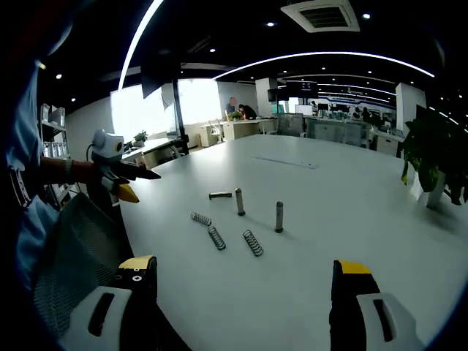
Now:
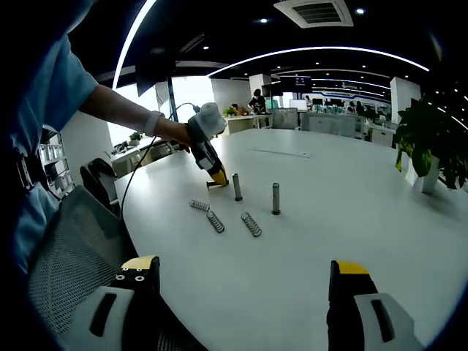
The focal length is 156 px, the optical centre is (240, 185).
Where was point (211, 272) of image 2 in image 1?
[211, 290]
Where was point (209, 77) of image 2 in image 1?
[215, 80]
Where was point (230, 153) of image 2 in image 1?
[234, 161]
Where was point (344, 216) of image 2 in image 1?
[347, 235]
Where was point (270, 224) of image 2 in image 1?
[272, 243]
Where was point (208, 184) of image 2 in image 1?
[210, 196]
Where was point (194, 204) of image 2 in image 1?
[195, 217]
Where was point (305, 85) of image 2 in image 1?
[311, 90]
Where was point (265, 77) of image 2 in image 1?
[271, 81]
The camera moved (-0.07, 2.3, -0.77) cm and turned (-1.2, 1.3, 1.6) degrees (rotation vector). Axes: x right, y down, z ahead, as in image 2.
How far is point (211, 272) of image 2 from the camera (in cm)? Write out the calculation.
Same point in image 1: (211, 290)
Lens distortion: too large to triangulate
Depth by eye ≈ 18.3 cm
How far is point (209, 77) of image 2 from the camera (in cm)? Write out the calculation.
Same point in image 1: (215, 80)
Lens distortion: too large to triangulate
Depth by eye ≈ 411.2 cm
